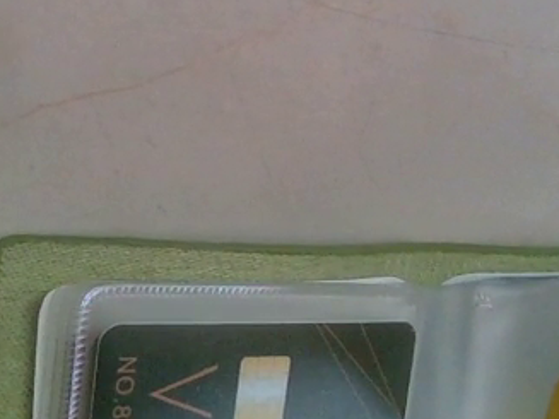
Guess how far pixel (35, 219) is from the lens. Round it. Roughly 4 inches.
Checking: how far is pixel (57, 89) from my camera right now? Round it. Roughly 4 inches.
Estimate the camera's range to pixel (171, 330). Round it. Roughly 4 inches.
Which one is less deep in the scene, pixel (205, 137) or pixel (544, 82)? Pixel (205, 137).
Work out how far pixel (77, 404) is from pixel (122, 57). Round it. Roughly 2 inches.
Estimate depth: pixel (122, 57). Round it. Roughly 4 inches.
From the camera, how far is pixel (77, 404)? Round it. Roughly 4 inches.
